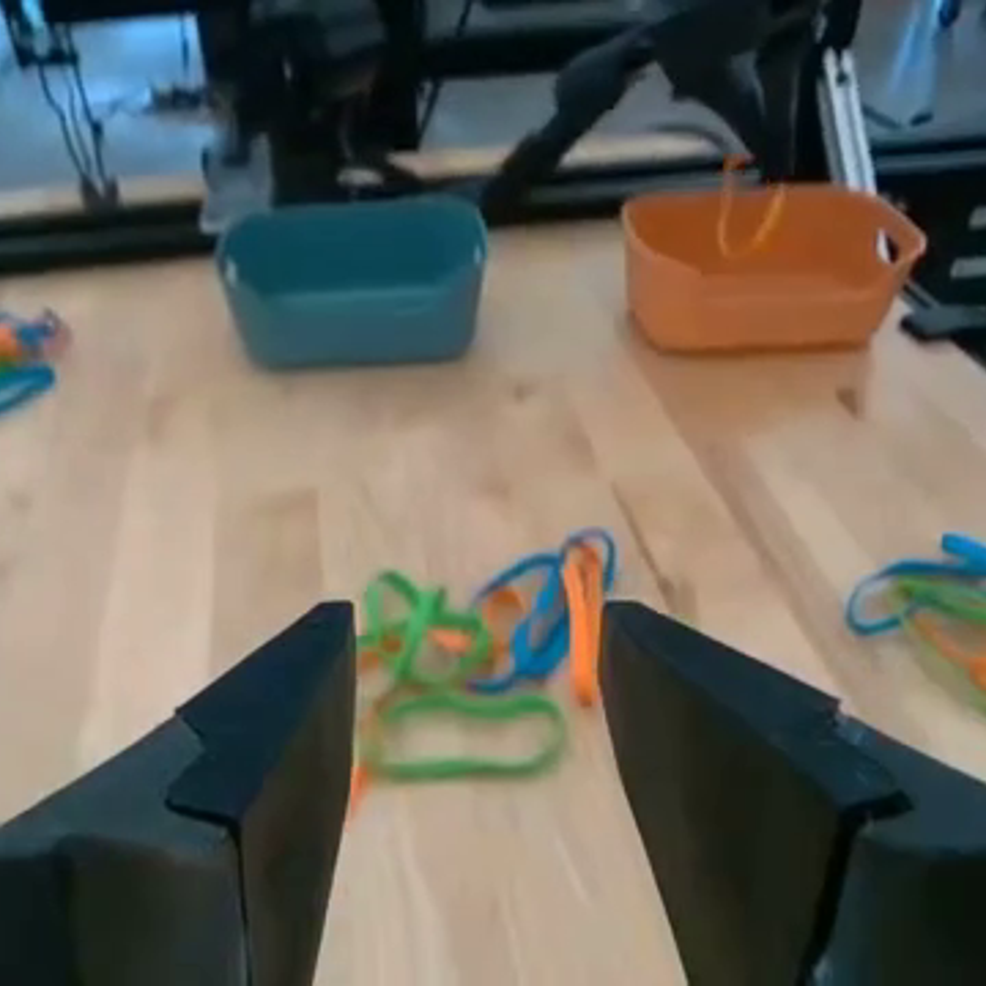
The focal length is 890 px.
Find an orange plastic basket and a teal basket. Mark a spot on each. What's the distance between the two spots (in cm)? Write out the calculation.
Orange plastic basket: pixel (762, 272), depth ≈ 56.3 cm
Teal basket: pixel (354, 275), depth ≈ 56.7 cm
Difference across the image ≈ 26.0 cm
Depth difference = 56.7 - 56.3 = 0.4 cm
Distance = √(difference across the image² + depth difference²) = √(26.0² + 0.4²) = 26.0 cm
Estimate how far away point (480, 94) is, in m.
0.94
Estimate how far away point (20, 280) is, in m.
0.63
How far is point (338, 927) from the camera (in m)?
0.27
